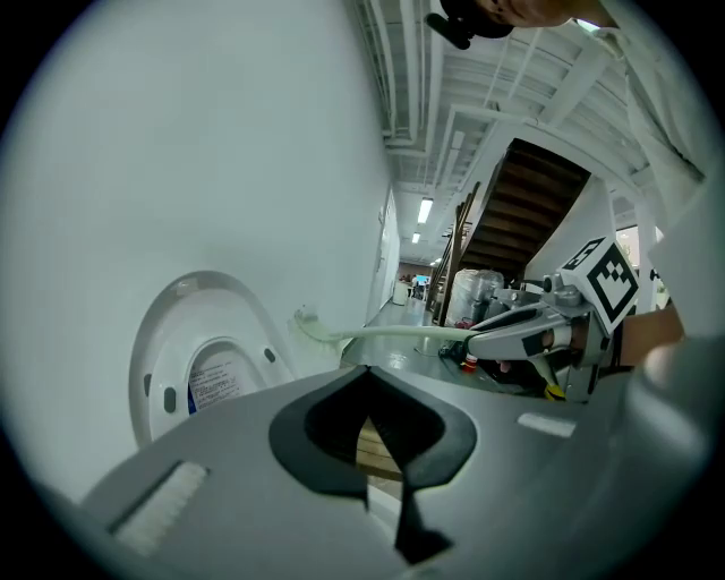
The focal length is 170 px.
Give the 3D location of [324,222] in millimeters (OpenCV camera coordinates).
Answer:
(-191, -290, 748)

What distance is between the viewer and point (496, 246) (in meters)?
2.378

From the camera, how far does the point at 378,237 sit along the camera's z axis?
204.1cm

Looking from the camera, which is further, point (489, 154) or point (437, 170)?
point (437, 170)

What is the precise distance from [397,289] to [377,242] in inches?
100.25

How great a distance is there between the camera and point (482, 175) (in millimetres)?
1788

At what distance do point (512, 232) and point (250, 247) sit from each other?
3.004 metres

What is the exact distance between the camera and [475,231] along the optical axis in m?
2.247

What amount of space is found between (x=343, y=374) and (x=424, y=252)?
4632 mm

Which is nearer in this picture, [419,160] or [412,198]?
[419,160]

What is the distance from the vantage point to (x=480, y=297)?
1880 mm

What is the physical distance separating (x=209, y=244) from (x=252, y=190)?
0.569ft

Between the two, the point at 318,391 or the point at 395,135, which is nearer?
the point at 318,391

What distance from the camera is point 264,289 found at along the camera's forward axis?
0.464m

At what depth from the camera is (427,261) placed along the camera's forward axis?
4.503 meters

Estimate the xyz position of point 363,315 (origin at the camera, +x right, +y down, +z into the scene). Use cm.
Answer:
(-3.6, 33.9, 192.6)

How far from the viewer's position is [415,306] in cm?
417.5
